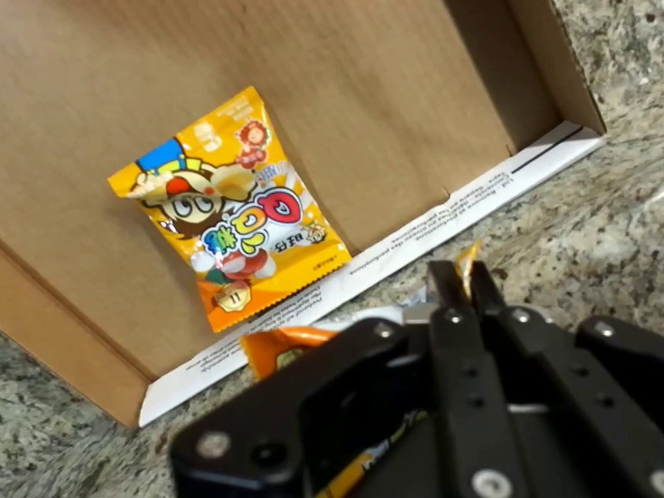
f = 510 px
the depth at the similar orange packet located at (228,208)?
I'd say 293 millimeters.
the depth at the surface at (44,154)?
I'd say 289 millimeters.
the depth at the surface at (109,164)?
I'd say 292 millimeters.
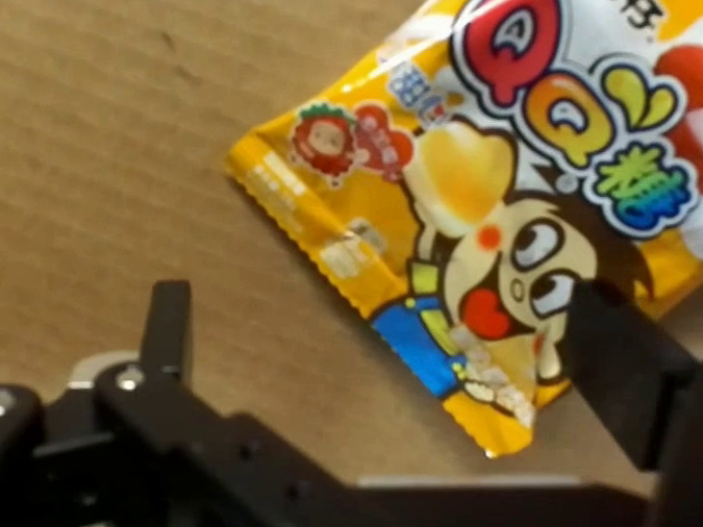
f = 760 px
the depth at the orange-yellow candy packet located at (542,116)?
I'd say 162 millimeters.
the depth at the surface at (244,197)?
I'd say 180 millimeters.
the depth at the surface at (583,448)?
I'd say 196 millimeters.
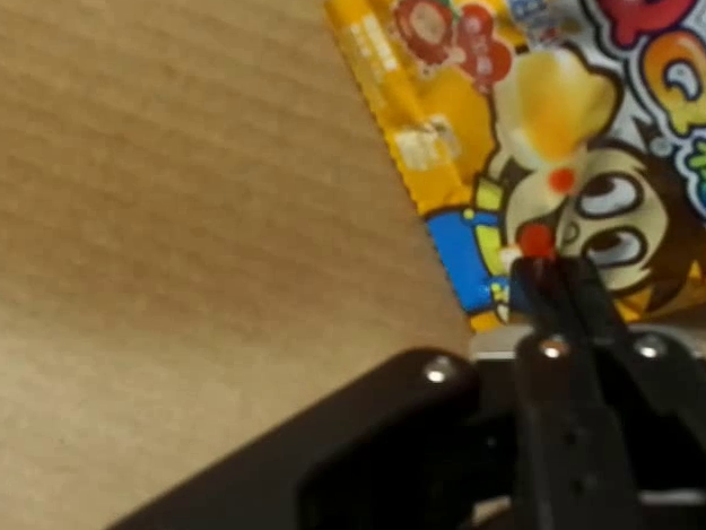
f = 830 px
the depth at the yellow packet located at (700,78)?
I'd say 146 millimeters.
the depth at the surface at (141,323)?
I'd say 201 millimeters.
the depth at the surface at (681,222)?
I'd say 157 millimeters.
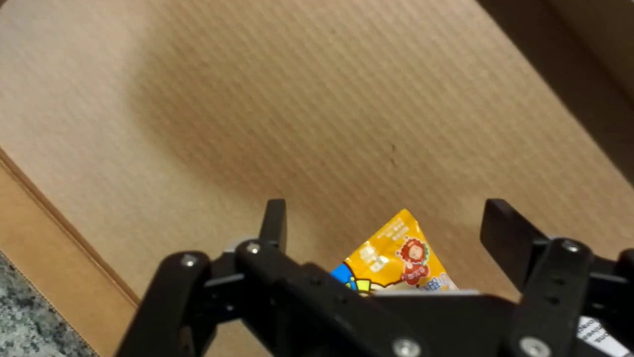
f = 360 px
the depth at the packet located at (398,253)?
I'd say 220 millimeters.
the depth at the surface at (345,63)?
I'd say 221 millimeters.
the depth at the surface at (76,267)?
I'd say 236 millimeters.
